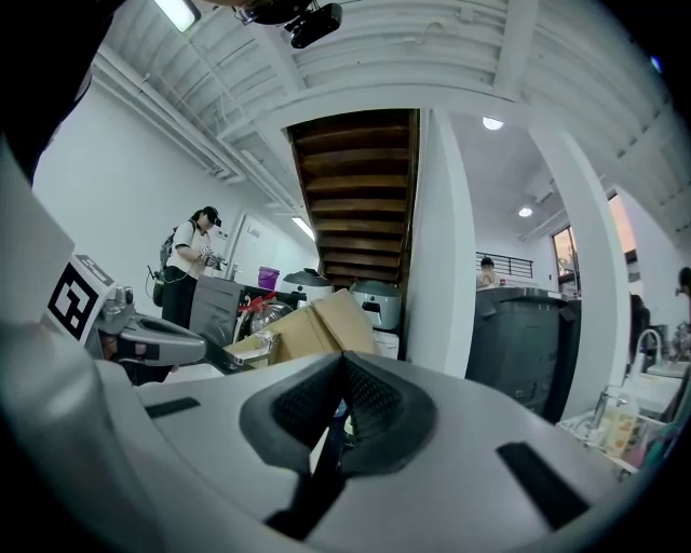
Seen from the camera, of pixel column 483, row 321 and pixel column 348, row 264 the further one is pixel column 348, row 264.
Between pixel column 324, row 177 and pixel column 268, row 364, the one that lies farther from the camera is pixel column 324, row 177.
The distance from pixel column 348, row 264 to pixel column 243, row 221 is seventy-six inches.
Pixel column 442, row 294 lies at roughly twenty-nine inches from the camera.
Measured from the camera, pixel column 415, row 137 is forty-six inches away.
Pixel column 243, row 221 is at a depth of ninety-seven inches.
